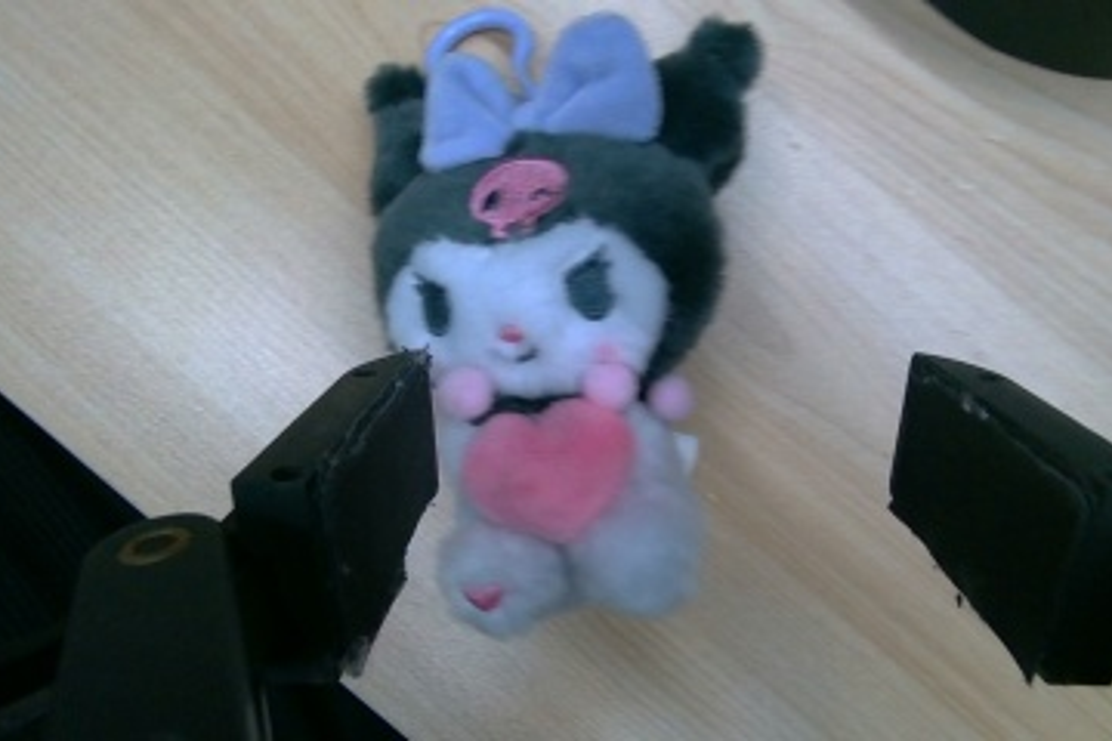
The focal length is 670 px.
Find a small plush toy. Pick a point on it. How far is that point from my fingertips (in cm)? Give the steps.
Where the fingertips would meet: pixel (663, 421), depth ≈ 11.2 cm
Small plush toy: pixel (545, 180), depth ≈ 12.5 cm
Forward = object depth - fingertip depth = 12.5 - 11.2 = 1.3 cm
Right of the fingertips ≈ -2.1 cm
Down from the fingertips ≈ -4.4 cm
Total distance = √(forward² + right² + down²) = √(1.3² + (-2.1)² + (-4.4)²) = 5.0 cm
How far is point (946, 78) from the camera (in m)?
0.173
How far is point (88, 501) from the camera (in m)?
0.165
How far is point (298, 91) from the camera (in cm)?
17.1
